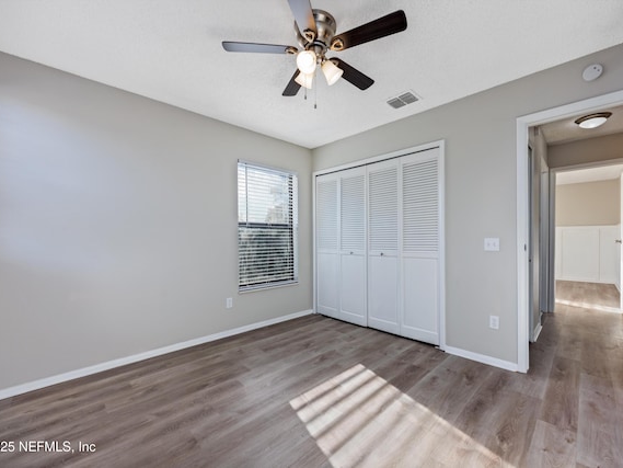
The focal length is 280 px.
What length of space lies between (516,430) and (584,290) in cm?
557

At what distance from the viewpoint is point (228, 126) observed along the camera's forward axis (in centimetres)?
345

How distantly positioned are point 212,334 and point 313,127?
279 cm

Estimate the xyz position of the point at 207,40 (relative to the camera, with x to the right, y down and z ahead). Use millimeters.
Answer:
(-730, -1378, 2019)

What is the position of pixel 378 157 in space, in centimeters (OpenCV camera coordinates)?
(85, -97, 347)

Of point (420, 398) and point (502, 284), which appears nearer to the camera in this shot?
point (420, 398)

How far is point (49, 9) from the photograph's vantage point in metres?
1.80

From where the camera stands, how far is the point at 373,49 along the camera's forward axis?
207 cm

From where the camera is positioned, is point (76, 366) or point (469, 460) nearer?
point (469, 460)

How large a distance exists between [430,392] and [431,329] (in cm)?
98

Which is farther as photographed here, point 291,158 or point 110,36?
point 291,158

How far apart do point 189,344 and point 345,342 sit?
171 cm

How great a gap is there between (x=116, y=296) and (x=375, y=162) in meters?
3.13

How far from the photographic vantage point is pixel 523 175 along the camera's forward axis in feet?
7.63

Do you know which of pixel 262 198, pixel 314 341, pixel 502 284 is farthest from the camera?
pixel 262 198

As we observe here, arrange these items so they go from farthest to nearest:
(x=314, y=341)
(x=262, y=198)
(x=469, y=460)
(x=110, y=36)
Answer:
1. (x=262, y=198)
2. (x=314, y=341)
3. (x=110, y=36)
4. (x=469, y=460)

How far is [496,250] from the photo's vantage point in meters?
2.49

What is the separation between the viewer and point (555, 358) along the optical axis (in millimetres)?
2536

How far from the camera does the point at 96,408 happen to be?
6.76 feet

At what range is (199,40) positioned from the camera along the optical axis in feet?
6.63

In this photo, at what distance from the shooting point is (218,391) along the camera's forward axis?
2.22 m

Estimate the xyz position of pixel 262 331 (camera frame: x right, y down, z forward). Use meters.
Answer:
(-0.61, 1.23, 3.57)

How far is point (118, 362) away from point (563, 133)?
18.7 feet
